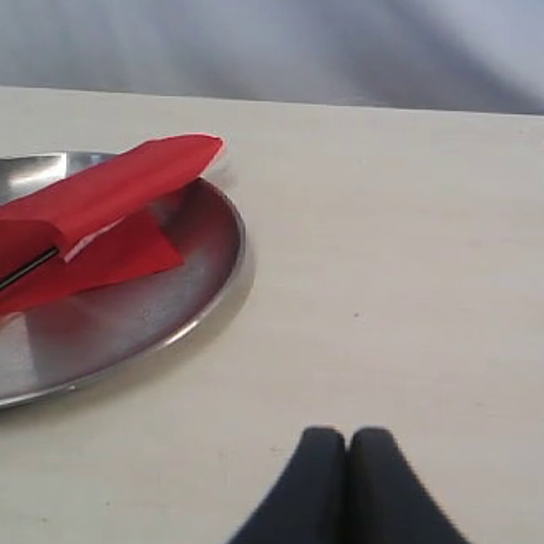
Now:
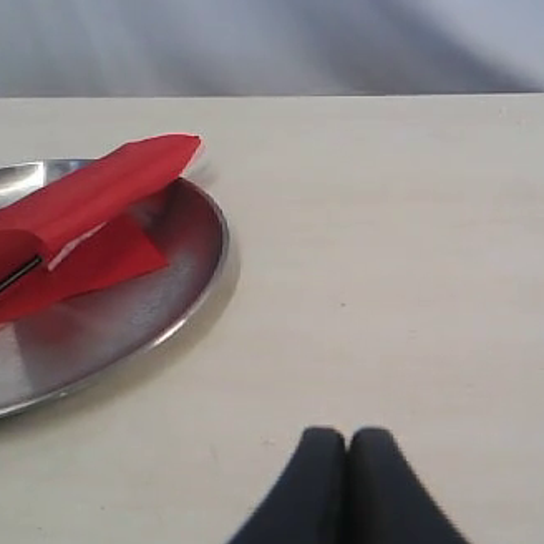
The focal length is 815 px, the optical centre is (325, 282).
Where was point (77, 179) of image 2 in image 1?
[97, 173]
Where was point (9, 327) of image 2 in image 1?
[21, 316]
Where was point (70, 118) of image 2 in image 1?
[92, 112]
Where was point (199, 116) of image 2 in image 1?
[222, 118]
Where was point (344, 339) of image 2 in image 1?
[356, 349]
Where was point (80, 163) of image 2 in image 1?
[102, 157]
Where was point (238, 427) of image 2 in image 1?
[246, 430]
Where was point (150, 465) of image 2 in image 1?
[156, 463]
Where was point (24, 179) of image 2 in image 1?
[45, 170]
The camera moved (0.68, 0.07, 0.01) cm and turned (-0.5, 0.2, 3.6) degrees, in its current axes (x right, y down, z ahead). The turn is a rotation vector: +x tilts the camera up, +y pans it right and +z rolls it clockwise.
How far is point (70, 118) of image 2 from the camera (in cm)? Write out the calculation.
Same point in image 1: (92, 112)
Lens distortion: small
Corrected for the turn = (92, 112) rotated by (0.5, -0.2, -3.6) degrees = (78, 120)
Shift in x = 78 − 70 = 8 px, too small to triangulate
Depth ≈ 69.9 cm
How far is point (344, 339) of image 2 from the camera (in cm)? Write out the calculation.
Same point in image 1: (356, 349)
Lens distortion: small
Corrected for the turn = (356, 349) rotated by (0.5, -0.2, -3.6) degrees = (357, 340)
Shift in x = 357 − 344 = 13 px
Pixels from centre = 357 − 325 = 32 px
Depth = (focal length × move right − pixels from centre × move ahead) / shift = (815 × 0.68 − 32 × 0.01) / 13 = (554.2 − 0.32) / 13 = 553.88 / 13 = 42.6 cm
